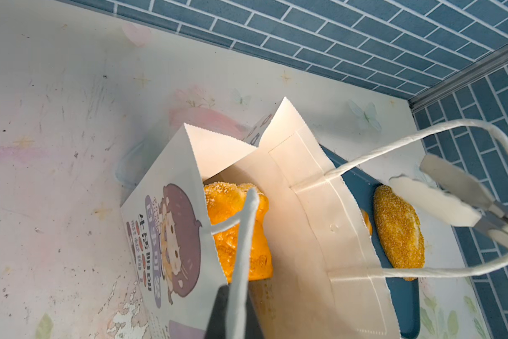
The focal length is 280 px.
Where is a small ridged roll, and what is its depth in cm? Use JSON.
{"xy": [401, 240], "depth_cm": 53.3}
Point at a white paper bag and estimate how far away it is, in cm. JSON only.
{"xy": [176, 260], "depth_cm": 19.9}
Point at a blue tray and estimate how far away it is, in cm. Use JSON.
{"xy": [404, 291], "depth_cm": 55.9}
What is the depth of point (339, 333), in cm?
20.9
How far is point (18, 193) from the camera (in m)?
0.347
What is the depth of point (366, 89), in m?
0.796
